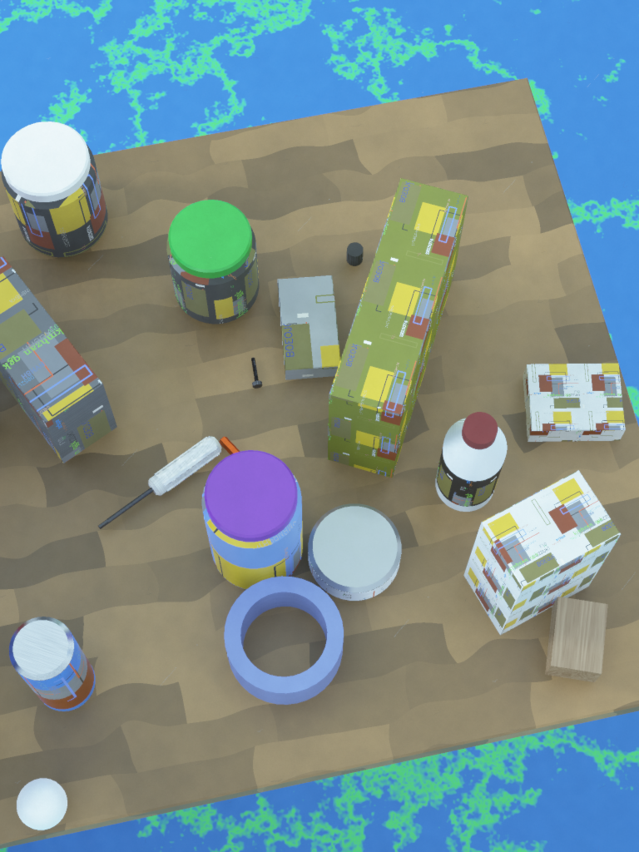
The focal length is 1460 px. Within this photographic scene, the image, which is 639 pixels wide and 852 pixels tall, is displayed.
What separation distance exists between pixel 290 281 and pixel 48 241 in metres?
0.242

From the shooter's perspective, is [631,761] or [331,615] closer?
[331,615]

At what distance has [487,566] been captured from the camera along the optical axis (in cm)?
125.4

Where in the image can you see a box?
(539, 552)

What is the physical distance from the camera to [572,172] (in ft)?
7.752

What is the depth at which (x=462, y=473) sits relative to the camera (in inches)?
50.72

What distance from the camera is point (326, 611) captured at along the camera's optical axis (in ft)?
4.225

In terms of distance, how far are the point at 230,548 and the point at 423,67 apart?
1.417m

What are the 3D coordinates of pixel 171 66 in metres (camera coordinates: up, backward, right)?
(0.599, -2.438, -0.247)

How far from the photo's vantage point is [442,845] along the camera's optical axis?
1.962 meters

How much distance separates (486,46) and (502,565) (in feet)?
4.803

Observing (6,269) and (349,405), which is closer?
(349,405)

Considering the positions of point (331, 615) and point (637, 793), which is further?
point (637, 793)

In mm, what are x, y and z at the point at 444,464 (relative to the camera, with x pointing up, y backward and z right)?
(-35, -1308, 112)

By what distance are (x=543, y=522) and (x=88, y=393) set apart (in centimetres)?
41.9

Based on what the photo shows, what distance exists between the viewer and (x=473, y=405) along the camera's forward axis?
141.6 cm

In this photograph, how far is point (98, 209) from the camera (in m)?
1.441

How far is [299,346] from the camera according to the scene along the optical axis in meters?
1.413
